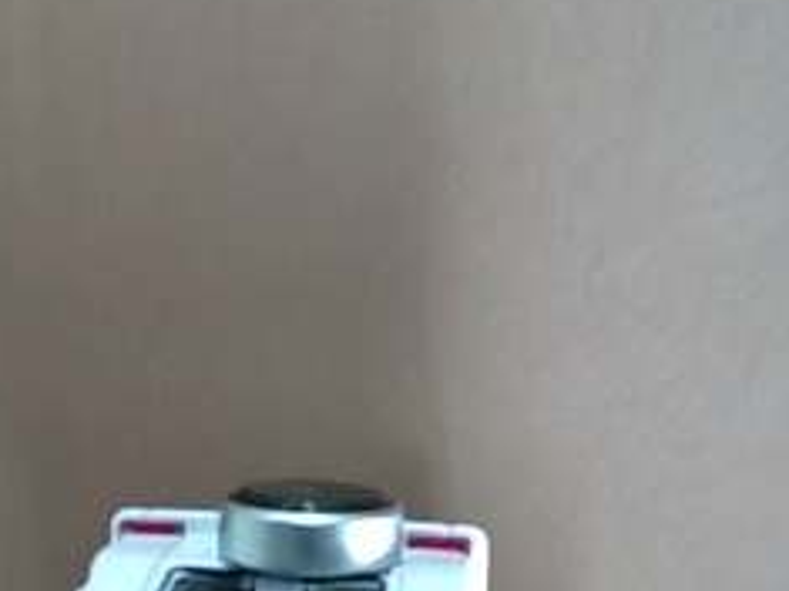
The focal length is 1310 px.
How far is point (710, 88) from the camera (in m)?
0.19
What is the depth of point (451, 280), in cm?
19.7
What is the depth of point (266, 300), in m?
0.20
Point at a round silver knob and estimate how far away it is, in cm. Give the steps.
Location: (287, 528)
Endpoints: (219, 530), (401, 530)
Apparent size = 401 − 219 = 182 px
Real size ≈ 2.0 cm
Depth = focal length × real size / apparent size = 1310 × 2.0 / 182 = 14.4 cm
